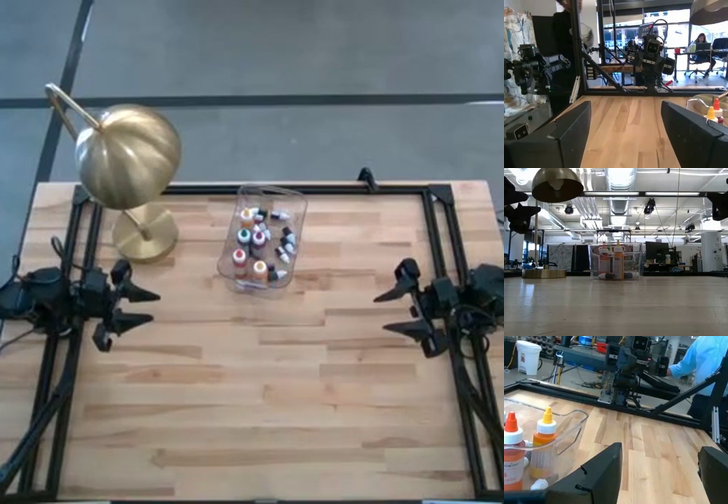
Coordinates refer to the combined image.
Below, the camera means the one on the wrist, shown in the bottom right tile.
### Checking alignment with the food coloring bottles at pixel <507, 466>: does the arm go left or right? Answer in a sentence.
Compared with the jaws, the food coloring bottles at pixel <507, 466> is off to the left.

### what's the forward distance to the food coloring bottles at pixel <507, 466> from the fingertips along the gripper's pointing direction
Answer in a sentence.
Ignoring sideways offset, the food coloring bottles at pixel <507, 466> is ahead of the fingertips along the tool axis by 5.0 inches.

